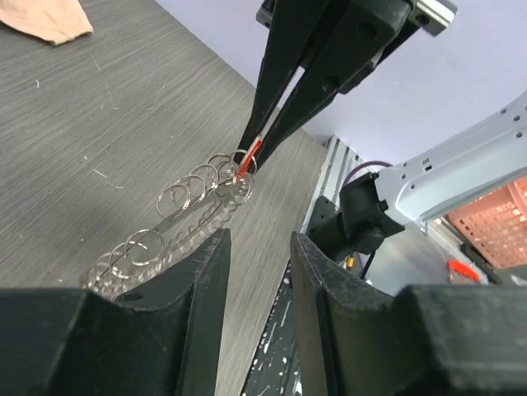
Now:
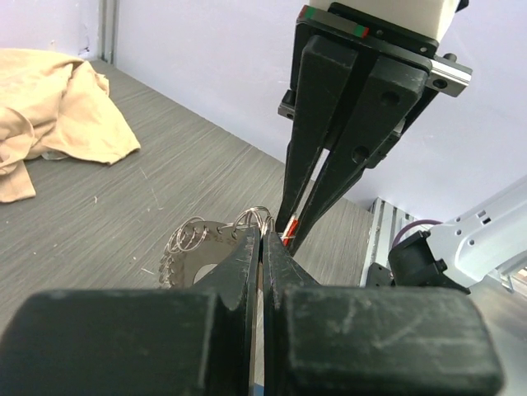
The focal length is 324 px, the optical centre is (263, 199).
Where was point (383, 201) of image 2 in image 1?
[338, 140]
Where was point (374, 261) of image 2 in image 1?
[322, 194]
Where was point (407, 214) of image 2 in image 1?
[357, 156]
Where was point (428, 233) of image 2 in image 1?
[377, 174]
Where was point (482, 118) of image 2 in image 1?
[447, 75]
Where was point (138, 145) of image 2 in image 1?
[90, 28]
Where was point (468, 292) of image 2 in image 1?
[402, 229]
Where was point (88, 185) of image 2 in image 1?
[27, 64]
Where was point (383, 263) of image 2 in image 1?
[329, 197]
